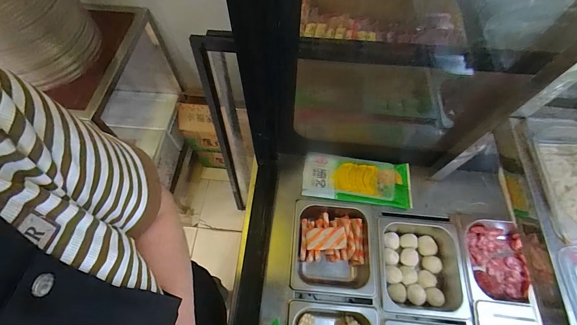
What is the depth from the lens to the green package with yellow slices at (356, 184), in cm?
60.1
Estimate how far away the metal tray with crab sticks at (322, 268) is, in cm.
58.8
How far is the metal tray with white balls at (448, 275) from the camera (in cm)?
56.3
